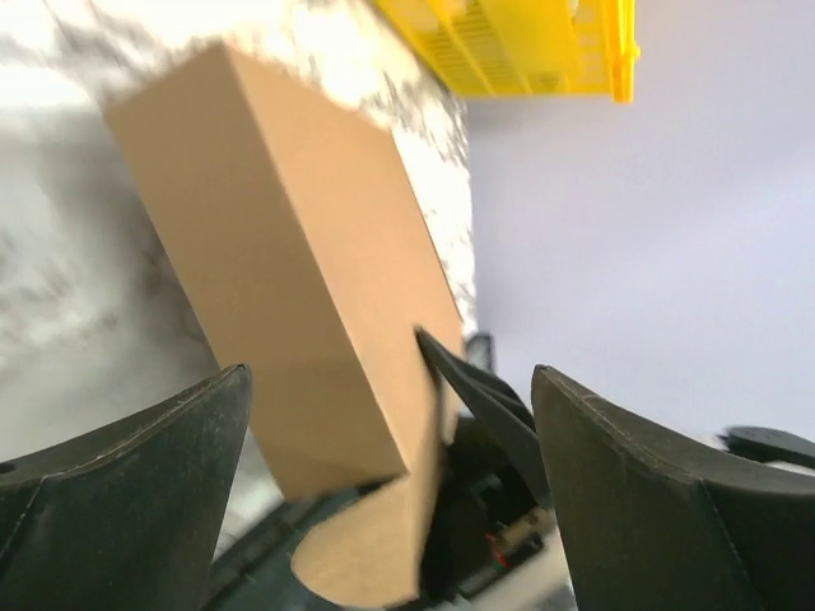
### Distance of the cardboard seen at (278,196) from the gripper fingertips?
Distance is 8.9 centimetres.

